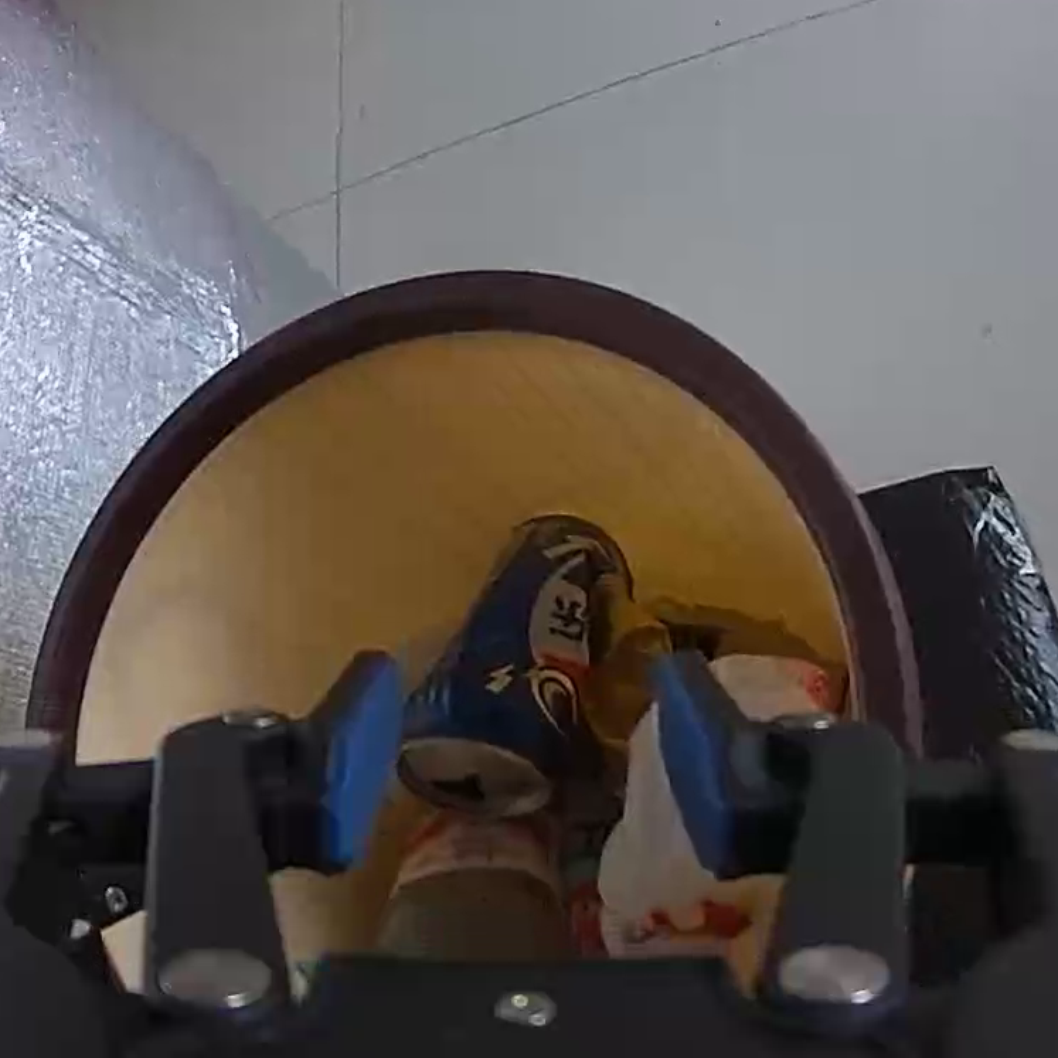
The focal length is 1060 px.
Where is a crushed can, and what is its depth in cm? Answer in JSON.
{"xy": [492, 731], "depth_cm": 32.3}
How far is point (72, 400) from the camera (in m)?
0.42
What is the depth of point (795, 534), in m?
0.24
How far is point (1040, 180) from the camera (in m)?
0.78
